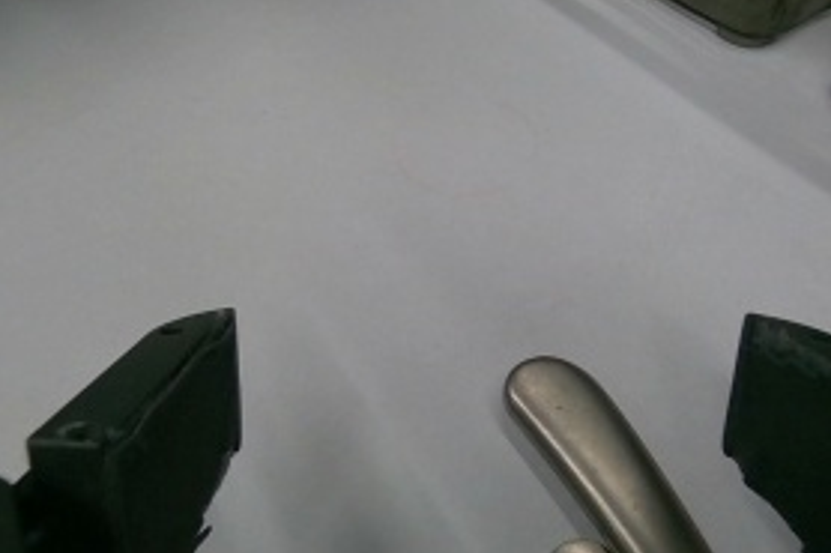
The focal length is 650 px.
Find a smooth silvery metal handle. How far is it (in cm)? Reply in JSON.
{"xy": [560, 408], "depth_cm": 12.5}
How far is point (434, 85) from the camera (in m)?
0.191
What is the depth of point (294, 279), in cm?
15.1
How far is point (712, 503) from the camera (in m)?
0.116
